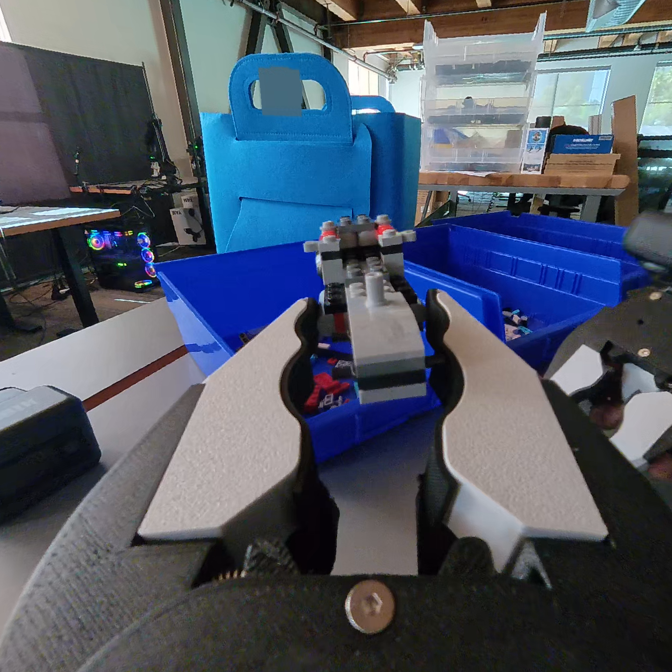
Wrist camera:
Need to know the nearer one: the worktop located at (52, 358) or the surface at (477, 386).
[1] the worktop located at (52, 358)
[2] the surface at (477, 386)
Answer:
2
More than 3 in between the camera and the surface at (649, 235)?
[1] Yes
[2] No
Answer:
1
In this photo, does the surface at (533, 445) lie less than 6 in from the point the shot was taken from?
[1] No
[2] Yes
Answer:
2
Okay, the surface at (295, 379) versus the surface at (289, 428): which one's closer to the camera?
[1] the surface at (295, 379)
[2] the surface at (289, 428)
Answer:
2
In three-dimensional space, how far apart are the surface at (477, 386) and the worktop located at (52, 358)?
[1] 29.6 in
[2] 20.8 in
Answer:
2
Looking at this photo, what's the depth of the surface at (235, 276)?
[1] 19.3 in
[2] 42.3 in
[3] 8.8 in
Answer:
1
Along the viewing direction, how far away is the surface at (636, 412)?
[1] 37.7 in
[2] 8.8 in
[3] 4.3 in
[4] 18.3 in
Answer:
2
